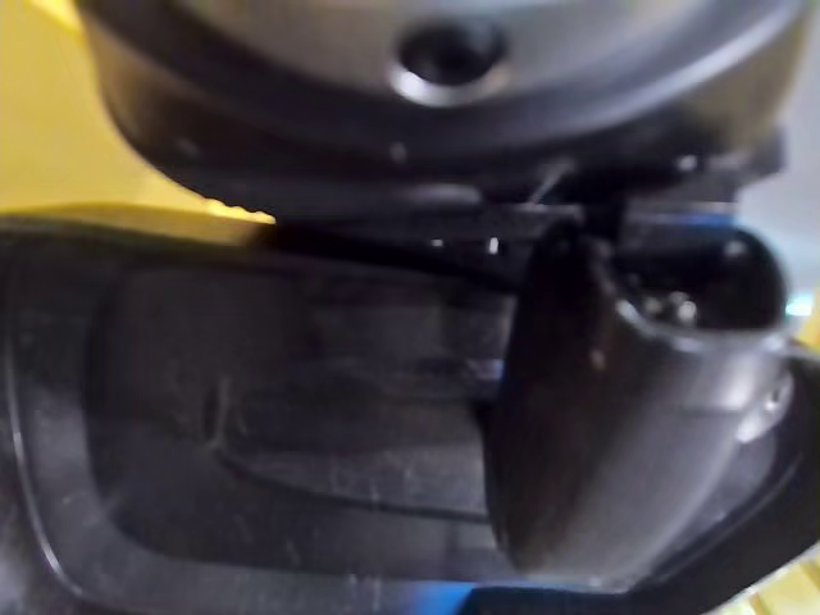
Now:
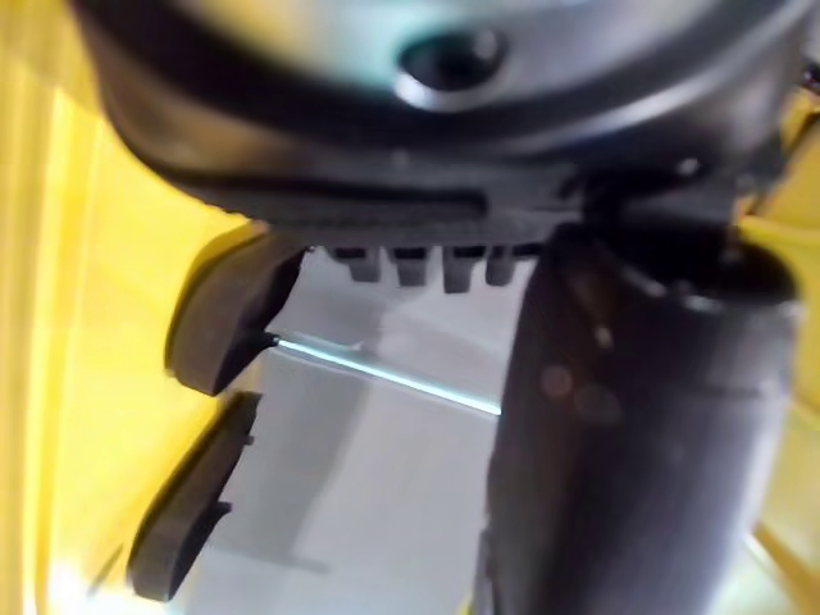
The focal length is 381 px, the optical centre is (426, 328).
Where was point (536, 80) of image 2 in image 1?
moved
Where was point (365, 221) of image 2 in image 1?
on the gripper
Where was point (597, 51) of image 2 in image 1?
moved
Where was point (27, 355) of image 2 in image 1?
out of view
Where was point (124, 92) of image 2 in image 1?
on the gripper
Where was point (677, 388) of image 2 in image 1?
moved
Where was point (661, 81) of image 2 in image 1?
moved
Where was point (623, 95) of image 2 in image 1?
moved
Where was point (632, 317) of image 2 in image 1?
moved
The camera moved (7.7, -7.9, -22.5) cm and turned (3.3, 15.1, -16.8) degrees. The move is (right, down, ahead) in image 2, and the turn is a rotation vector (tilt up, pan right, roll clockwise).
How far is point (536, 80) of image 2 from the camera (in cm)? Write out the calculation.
Match in image 1: it moved, so can't triangulate
Depth ~ 4.2 cm
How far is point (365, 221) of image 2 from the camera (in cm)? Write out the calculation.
Match in image 1: it moves with the camera, so can't triangulate
Depth ~ 6.0 cm
